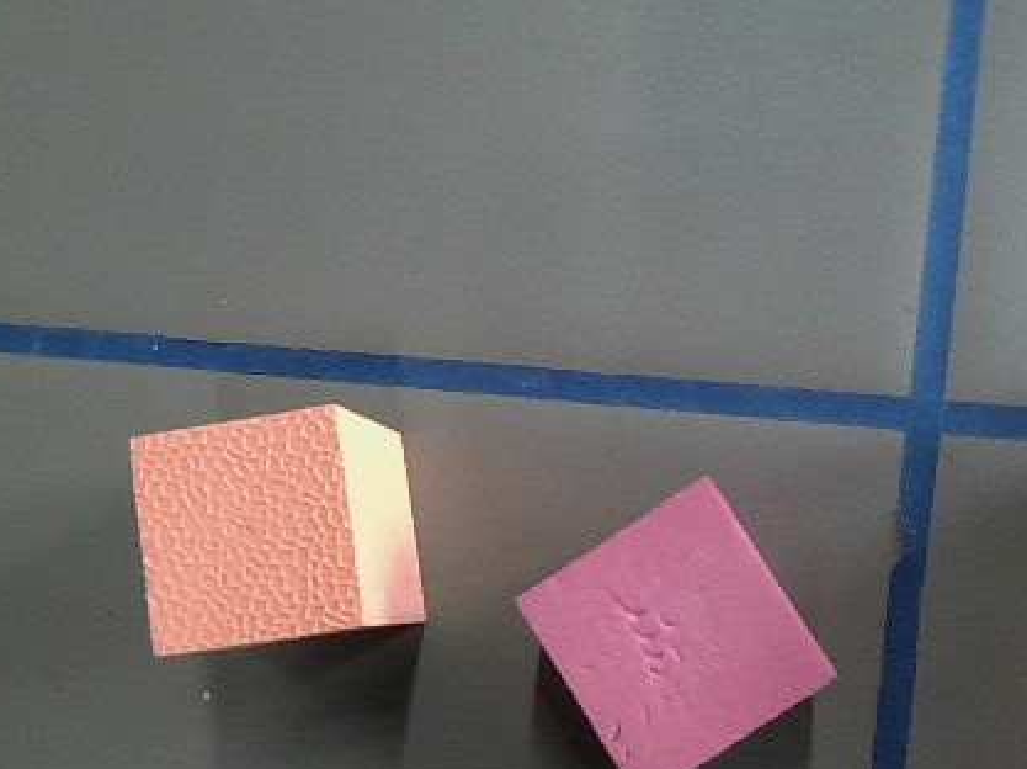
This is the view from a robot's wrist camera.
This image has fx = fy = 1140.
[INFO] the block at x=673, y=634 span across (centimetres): 5.8
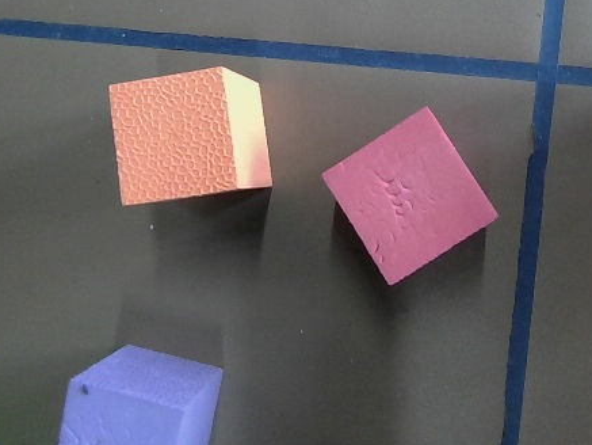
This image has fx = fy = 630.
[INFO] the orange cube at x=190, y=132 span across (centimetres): 7.9
